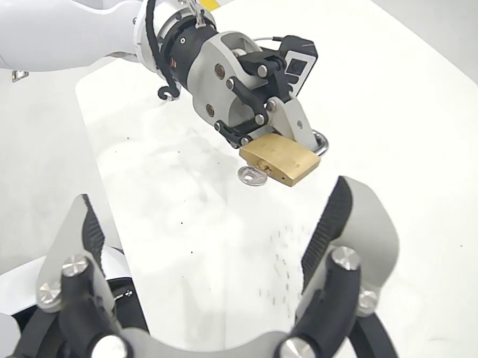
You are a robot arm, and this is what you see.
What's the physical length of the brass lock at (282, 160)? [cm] It's 4.8 centimeters long.
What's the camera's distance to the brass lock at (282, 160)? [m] About 0.169 meters from the camera.
